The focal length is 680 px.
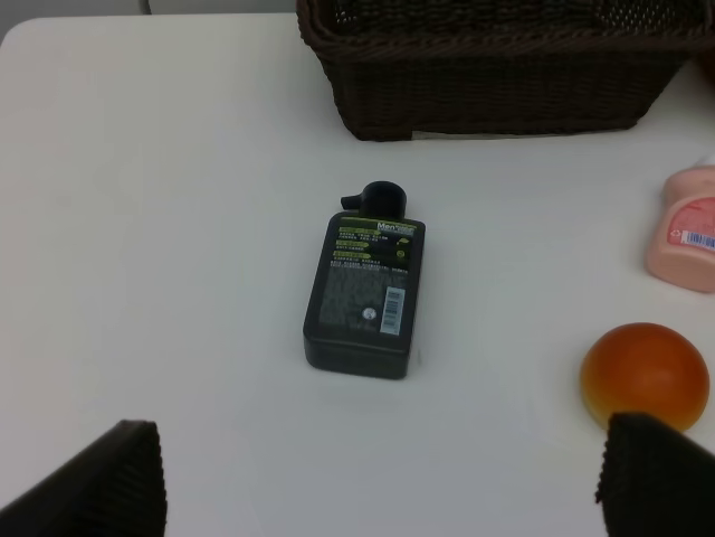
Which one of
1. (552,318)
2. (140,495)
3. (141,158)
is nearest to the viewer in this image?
(140,495)

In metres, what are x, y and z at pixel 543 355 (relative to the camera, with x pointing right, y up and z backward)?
(0.109, -0.050, -0.412)

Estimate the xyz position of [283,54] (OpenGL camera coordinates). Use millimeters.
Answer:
(-69, 189, -590)

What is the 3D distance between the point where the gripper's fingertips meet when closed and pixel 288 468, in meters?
0.256

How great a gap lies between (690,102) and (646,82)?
0.113 metres

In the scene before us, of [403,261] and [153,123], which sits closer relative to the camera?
[403,261]

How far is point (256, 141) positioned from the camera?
0.522 m

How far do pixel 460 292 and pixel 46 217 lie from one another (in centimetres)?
28.6

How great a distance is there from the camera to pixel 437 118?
0.499m

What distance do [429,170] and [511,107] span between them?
73 mm

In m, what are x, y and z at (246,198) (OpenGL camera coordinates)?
(-0.084, 0.053, -0.486)

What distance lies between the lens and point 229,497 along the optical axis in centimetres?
35.5

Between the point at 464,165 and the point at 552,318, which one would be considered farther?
the point at 464,165

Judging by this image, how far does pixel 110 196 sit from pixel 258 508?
0.826ft

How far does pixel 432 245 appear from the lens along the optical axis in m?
0.464

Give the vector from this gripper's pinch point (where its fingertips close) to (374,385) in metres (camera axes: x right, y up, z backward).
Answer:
(0.003, -0.036, -0.273)

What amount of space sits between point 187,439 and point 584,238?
11.48 inches

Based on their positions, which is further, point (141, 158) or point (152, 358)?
point (141, 158)

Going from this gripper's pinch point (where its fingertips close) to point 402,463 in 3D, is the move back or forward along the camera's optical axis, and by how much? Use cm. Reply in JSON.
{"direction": "forward", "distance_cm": 24.4}

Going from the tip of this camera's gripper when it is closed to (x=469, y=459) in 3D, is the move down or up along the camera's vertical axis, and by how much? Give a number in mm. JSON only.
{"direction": "down", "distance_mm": 72}

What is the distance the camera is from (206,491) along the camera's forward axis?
0.356 m

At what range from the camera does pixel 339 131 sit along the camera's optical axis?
53.2 cm

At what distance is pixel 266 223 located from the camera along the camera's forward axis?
0.472m

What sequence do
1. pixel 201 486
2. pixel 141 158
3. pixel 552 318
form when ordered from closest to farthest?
pixel 201 486, pixel 552 318, pixel 141 158

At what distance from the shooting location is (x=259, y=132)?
0.529m

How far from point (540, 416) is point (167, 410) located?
21.1 centimetres

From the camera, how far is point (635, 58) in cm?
45.3
